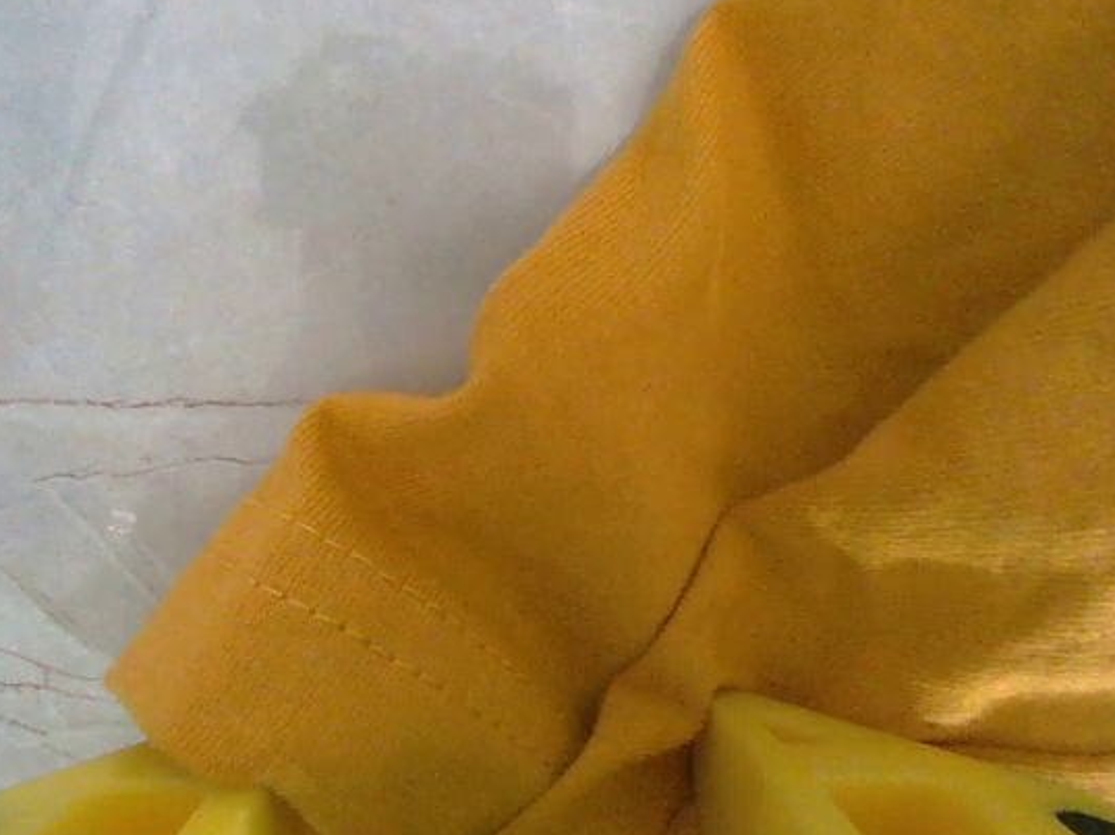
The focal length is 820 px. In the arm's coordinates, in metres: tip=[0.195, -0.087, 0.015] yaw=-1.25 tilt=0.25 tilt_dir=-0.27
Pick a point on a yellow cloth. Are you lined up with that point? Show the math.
Yellow cloth: pixel (811, 425)
Spot straight below the gripper: (513, 735)
Offset right in the picture ~ 0.031 m
Offset up in the picture ~ 0.036 m
Picture right, in the arm's axes = (cos(yaw), sin(yaw)) = (cos(-1.25), sin(-1.25)) = (0.315, -0.949)
Picture up, in the arm's axes = (-sin(yaw), cos(yaw)) = (0.949, 0.315)
Move = offset right * picture right + offset up * picture up = 0.031 * (0.315, -0.949) + 0.036 * (0.949, 0.315) = (0.044, -0.018) m
Target = tip + move = (0.195, -0.087) + (0.044, -0.018) = (0.239, -0.105) m
Length of the move = sqrt(0.044**2 + (-0.018)**2) = 0.048 m
Lined up (within 0.02 m)? 0.048 >= 0.02, so no
